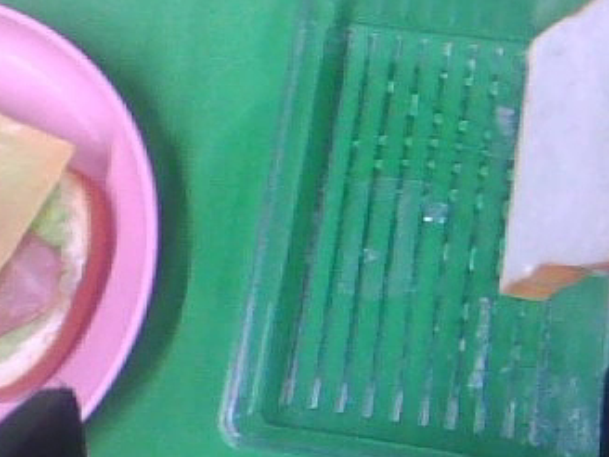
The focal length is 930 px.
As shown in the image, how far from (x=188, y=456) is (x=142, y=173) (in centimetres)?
11.4

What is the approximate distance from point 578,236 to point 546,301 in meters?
0.07

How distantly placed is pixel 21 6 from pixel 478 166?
0.717ft

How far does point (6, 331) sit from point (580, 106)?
0.755 ft

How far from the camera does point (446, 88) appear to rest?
1.319 ft

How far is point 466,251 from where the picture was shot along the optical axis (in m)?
0.38

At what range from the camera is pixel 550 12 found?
1.246 feet

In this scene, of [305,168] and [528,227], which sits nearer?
[528,227]

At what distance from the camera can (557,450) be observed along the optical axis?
364 mm

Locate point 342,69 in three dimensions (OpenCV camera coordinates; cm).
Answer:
(1.7, -7.0, 40.7)

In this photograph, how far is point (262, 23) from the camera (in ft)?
1.36

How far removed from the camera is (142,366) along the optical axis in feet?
1.26

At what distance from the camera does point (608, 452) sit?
0.384ft

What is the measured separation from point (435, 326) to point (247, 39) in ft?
0.50

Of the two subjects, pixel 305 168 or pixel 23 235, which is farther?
pixel 305 168

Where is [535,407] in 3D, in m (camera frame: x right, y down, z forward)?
(0.091, 0.071, 0.368)

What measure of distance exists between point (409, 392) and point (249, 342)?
69 mm

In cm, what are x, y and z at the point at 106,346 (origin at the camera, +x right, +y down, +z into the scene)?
(-7.7, 4.6, 36.9)

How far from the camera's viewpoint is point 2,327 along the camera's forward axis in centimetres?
35.9

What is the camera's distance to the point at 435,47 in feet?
1.33
